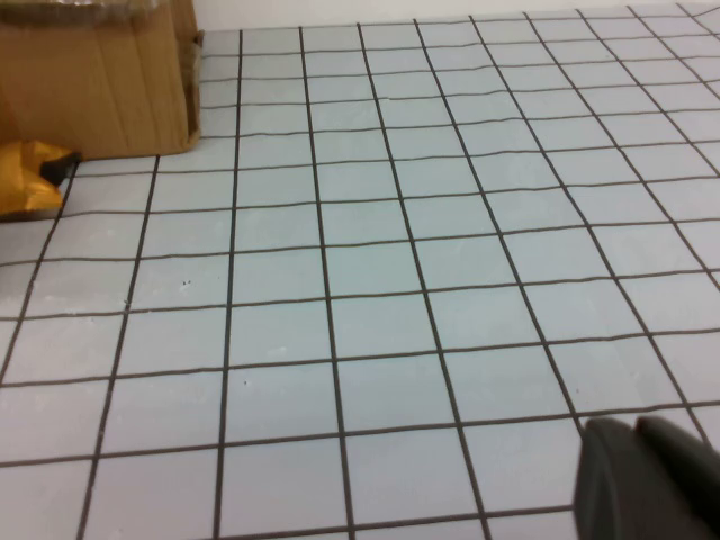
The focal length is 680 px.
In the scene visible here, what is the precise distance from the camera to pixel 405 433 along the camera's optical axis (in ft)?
0.962

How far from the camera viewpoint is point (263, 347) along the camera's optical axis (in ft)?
1.071

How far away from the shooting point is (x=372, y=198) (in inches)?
16.51

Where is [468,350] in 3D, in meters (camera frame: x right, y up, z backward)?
(0.054, -0.032, -0.329)

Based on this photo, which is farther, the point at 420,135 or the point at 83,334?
the point at 420,135

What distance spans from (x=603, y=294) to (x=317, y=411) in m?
0.167

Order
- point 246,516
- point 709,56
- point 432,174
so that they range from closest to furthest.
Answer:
point 246,516
point 432,174
point 709,56

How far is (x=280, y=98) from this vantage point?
0.508 metres

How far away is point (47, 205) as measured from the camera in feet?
1.217

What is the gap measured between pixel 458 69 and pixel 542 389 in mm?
327

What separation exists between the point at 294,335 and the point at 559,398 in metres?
0.127

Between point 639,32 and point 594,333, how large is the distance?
1.307ft

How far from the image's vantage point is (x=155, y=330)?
1.087 feet

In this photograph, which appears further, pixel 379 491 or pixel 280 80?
pixel 280 80

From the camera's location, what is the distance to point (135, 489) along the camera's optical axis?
270 mm

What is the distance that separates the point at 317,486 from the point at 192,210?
0.196m

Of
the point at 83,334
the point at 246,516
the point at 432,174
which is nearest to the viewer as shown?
the point at 246,516

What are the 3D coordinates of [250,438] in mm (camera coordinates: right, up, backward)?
(-45, -65, -289)

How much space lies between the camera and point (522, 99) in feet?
1.700

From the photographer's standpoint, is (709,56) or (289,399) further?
(709,56)

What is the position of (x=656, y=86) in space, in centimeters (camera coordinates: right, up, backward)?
(23.4, 15.6, -54.0)

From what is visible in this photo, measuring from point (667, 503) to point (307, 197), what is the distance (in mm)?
347

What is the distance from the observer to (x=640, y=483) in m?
0.093
